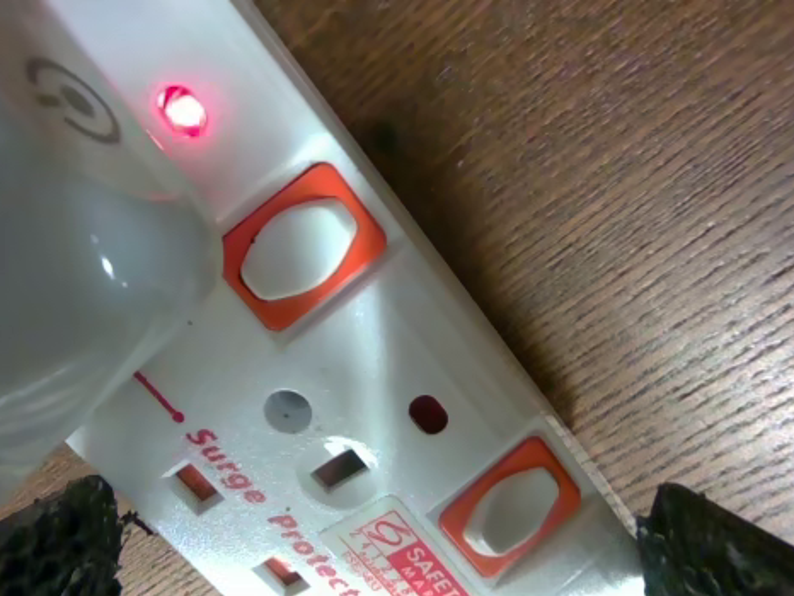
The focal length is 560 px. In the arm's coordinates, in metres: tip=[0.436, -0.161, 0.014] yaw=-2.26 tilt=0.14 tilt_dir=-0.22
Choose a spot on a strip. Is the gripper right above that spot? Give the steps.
Strip: at (356, 443)
Going straight down, the gripper lands at: (384, 507)
Error right in the image ≈ -0.004 m
Error up in the image ≈ 0.015 m
Image right, in the arm's axes = (cos(yaw), sin(yaw)) = (cos(-2.26), sin(-2.26)) = (-0.636, -0.772)
Image up, in the arm's axes = (-sin(yaw), cos(yaw)) = (0.772, -0.636)
Move = error right * image right + error up * image up = -0.004 * (-0.636, -0.772) + 0.015 * (0.772, -0.636) = (0.014, -0.006) m
Goal = tip + move = (0.436, -0.161) + (0.014, -0.006) = (0.450, -0.167) m
Distance to move = sqrt(0.014^2 + (-0.006)^2) = 0.015 m
Lined up (within 0.02 m)? 0.015 < 0.02, so yes
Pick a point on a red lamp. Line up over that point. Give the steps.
Red lamp: at (181, 111)
Going straight down, the gripper lands at: (384, 507)
Error right in the image ≈ -0.025 m
Error up in the image ≈ 0.064 m
Image right, in the arm's axes = (cos(yaw), sin(yaw)) = (cos(-2.26), sin(-2.26)) = (-0.636, -0.772)
Image up, in the arm's axes = (-sin(yaw), cos(yaw)) = (0.772, -0.636)
Move = error right * image right + error up * image up = -0.025 * (-0.636, -0.772) + 0.064 * (0.772, -0.636) = (0.065, -0.021) m
Goal = tip + move = (0.436, -0.161) + (0.065, -0.021) = (0.501, -0.182) m
Distance to move = sqrt(0.065^2 + (-0.021)^2) = 0.068 m
Lined up before moving (within 0.02 m)? 0.068 >= 0.02, so no
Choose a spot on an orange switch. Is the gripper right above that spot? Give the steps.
Orange switch: at (302, 249)
Going straight down, the gripper lands at: (384, 507)
Error right in the image ≈ -0.011 m
Error up in the image ≈ 0.045 m
Image right, in the arm's axes = (cos(yaw), sin(yaw)) = (cos(-2.26), sin(-2.26)) = (-0.636, -0.772)
Image up, in the arm's axes = (-sin(yaw), cos(yaw)) = (0.772, -0.636)
Move = error right * image right + error up * image up = -0.011 * (-0.636, -0.772) + 0.045 * (0.772, -0.636) = (0.042, -0.020) m
Goal = tip + move = (0.436, -0.161) + (0.042, -0.020) = (0.478, -0.181) m
Distance to move = sqrt(0.042^2 + (-0.020)^2) = 0.047 m
Lined up (within 0.02 m)? 0.047 >= 0.02, so no
